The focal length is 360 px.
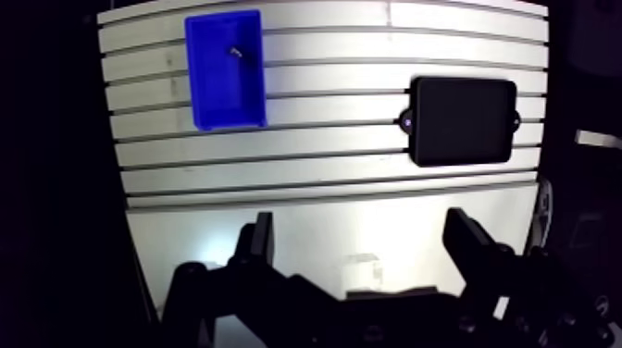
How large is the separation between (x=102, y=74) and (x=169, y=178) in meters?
0.227

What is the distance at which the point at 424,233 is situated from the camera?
0.622 m

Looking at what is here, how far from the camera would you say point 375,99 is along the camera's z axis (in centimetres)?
54.5

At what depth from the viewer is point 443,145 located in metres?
0.569

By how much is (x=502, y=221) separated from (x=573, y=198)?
1707 millimetres

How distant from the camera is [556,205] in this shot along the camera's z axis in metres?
1.724

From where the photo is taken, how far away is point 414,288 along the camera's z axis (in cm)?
66.4

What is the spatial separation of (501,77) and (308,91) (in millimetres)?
345

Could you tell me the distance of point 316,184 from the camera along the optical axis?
0.593 meters

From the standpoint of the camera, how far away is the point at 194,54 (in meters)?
0.452

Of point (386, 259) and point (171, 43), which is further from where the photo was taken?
point (386, 259)

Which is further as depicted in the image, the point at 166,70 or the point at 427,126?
the point at 427,126

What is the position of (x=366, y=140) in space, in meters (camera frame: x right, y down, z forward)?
(0.111, -0.061, 0.567)

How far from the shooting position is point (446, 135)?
563 millimetres

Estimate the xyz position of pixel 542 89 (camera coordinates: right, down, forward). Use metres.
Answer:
(0.465, -0.168, 0.541)

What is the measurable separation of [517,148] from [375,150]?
29.2 centimetres

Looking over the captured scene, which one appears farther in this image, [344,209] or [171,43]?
[344,209]
